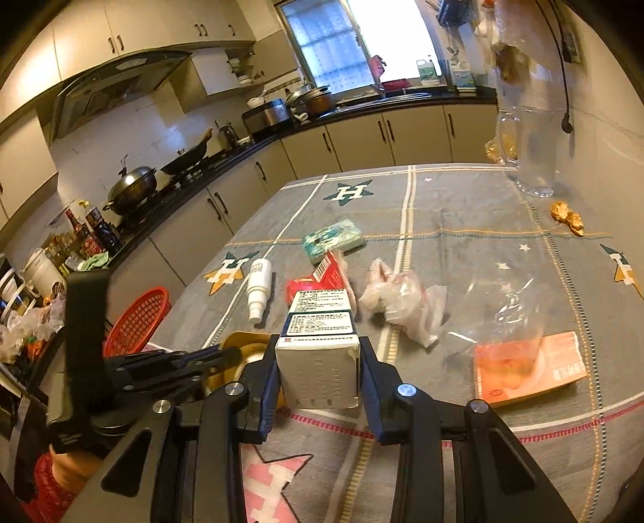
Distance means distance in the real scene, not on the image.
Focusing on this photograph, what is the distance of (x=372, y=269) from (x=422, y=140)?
1.347 m

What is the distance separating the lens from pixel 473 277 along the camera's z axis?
0.223 meters

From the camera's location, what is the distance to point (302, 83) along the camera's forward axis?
5.170 feet

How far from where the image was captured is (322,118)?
1.367 meters

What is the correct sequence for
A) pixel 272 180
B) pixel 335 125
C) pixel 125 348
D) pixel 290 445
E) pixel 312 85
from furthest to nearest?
pixel 312 85, pixel 272 180, pixel 335 125, pixel 125 348, pixel 290 445

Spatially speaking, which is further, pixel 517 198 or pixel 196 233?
pixel 196 233

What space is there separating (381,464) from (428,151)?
1512 millimetres

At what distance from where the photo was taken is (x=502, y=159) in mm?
563

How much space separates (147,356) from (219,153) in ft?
6.237

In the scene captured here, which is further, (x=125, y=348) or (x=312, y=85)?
(x=312, y=85)

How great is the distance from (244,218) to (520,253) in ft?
4.228

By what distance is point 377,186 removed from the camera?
0.450m

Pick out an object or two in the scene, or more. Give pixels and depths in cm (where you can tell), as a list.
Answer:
- white medicine box (320, 353): 9.7 cm
- orange packet (531, 370)

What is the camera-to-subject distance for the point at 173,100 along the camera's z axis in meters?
1.212

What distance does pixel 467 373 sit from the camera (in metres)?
0.160

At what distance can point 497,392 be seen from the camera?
121 mm

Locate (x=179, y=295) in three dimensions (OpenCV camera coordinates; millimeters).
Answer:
(-603, 75, 954)

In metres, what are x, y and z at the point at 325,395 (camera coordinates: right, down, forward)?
(0.004, 0.052, 0.102)
